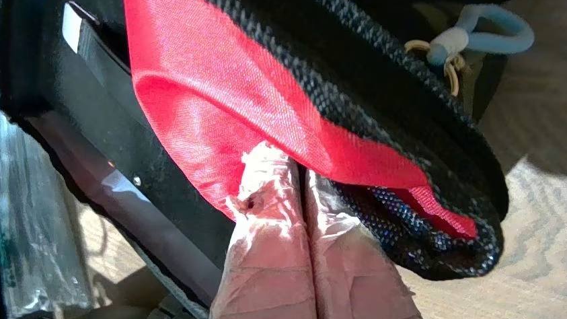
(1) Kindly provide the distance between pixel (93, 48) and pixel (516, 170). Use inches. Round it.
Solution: 11in
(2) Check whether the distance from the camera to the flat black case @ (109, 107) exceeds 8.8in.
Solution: yes
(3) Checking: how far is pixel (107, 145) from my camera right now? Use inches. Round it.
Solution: 12in
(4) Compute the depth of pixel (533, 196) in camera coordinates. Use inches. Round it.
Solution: 12in
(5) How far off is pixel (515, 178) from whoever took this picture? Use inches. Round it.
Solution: 12in
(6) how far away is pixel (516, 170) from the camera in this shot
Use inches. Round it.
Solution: 12in
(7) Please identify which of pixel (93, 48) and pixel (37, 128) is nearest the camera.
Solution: pixel (93, 48)
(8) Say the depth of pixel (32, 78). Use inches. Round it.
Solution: 13in
